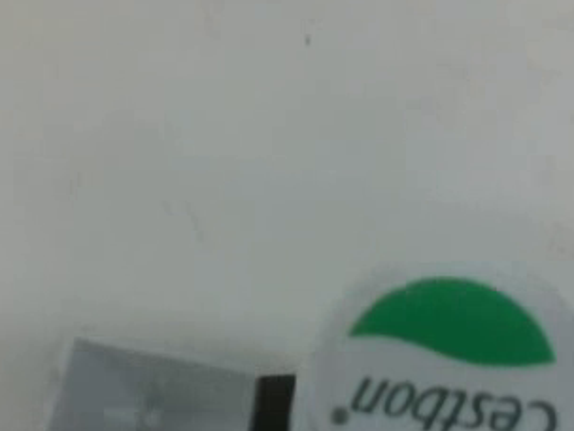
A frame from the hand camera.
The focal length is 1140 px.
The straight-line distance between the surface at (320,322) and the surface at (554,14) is 14.2 cm.
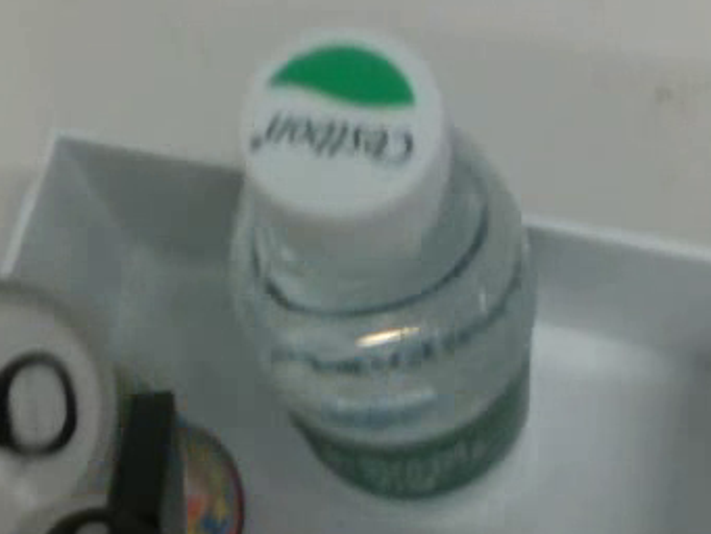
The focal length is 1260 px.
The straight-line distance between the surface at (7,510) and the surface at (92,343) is 3.5 cm.
